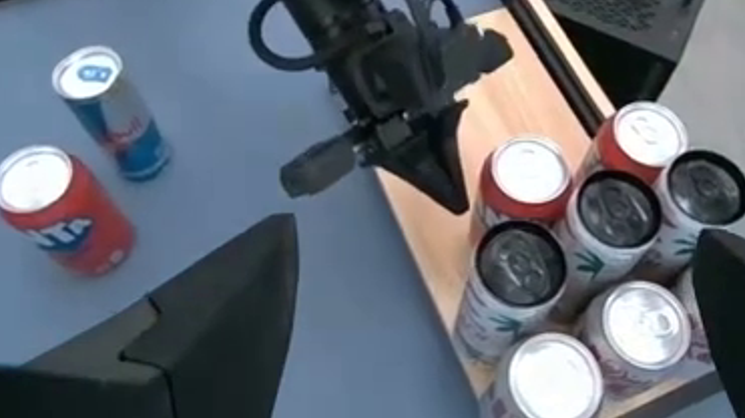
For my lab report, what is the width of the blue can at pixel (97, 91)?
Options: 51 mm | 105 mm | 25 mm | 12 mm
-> 51 mm
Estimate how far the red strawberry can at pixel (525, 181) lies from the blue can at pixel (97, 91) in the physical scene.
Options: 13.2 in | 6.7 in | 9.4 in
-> 13.2 in
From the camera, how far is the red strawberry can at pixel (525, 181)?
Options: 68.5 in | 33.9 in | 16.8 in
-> 16.8 in
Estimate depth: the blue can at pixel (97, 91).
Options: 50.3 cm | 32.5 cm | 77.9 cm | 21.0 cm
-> 50.3 cm
